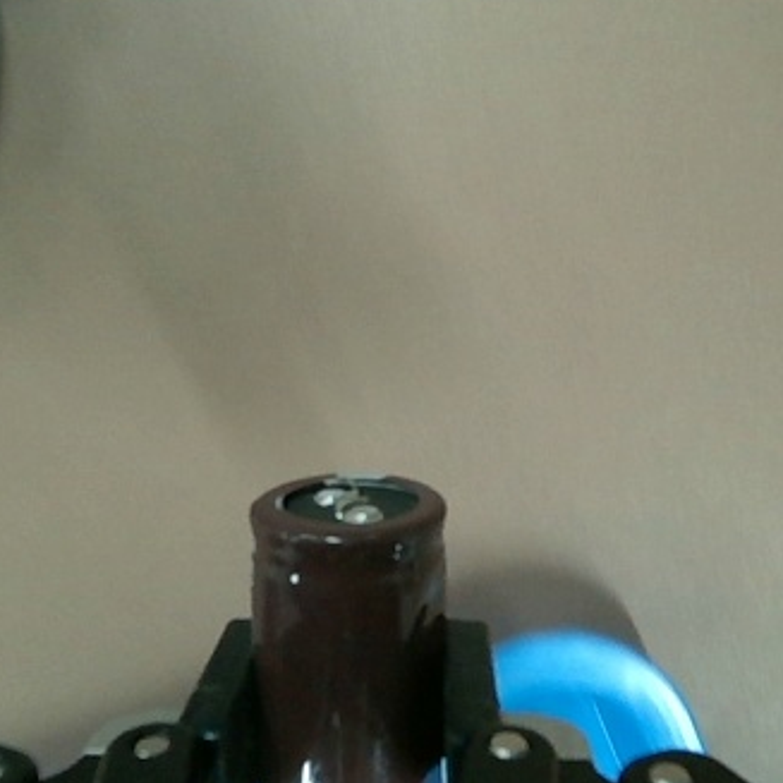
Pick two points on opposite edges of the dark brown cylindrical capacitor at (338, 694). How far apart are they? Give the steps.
Real size ≈ 2.8 cm
Opposite edges: (259, 694), (444, 694)
Size in the image = 444 - 259 = 185 px
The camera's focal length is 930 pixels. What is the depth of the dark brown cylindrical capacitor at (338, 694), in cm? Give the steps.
Depth = focal length × real size / size in the image = 930 × 2.8 / 185 = 14.1 cm
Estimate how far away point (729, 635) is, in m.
0.275
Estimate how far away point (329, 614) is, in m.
0.130
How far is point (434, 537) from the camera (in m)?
0.136
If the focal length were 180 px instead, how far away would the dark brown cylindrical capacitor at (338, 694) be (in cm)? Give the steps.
Depth = focal length × real size / size in the image = 180 × 2.8 / 185 = 2.7 cm
